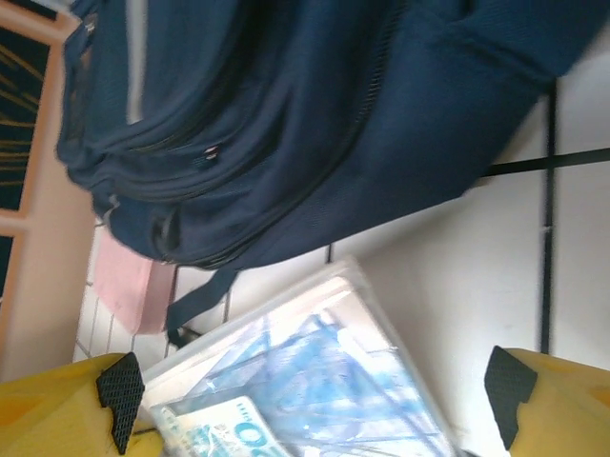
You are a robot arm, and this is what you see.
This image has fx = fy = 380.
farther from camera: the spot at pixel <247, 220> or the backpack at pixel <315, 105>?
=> The spot at pixel <247, 220>
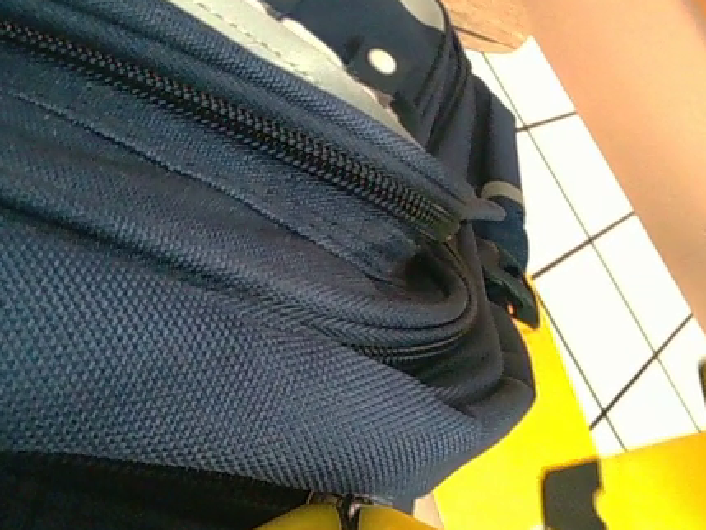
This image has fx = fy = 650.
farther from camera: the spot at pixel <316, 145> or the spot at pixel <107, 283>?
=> The spot at pixel <316, 145>
